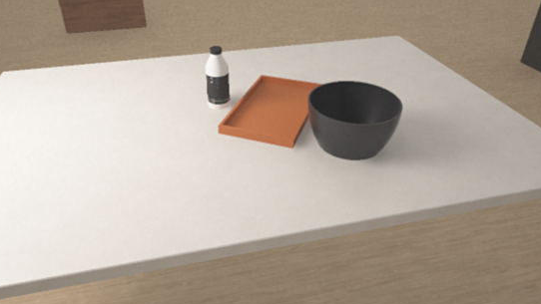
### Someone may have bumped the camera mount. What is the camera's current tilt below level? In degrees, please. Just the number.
36

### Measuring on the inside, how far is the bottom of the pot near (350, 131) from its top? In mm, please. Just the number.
104

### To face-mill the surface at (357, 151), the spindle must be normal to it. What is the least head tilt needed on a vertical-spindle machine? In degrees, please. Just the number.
71

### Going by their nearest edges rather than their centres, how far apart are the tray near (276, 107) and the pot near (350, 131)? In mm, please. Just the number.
28

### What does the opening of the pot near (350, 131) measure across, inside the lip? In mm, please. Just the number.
194

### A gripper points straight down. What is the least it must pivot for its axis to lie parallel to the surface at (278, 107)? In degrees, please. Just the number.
90

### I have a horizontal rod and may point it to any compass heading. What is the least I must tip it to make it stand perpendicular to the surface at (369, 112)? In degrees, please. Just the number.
18

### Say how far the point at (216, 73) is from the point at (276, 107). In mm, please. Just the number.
185

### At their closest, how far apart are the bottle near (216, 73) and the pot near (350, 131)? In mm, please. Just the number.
233

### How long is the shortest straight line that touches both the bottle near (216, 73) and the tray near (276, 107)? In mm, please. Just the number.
29

